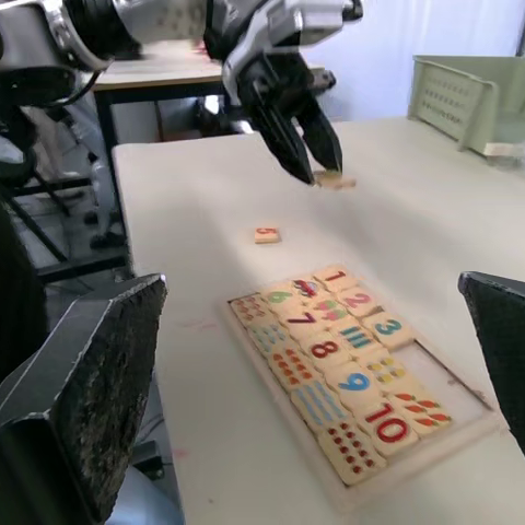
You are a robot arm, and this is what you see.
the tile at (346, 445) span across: 1.1 inches
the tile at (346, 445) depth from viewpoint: 9.8 inches
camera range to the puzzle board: 10.7 inches
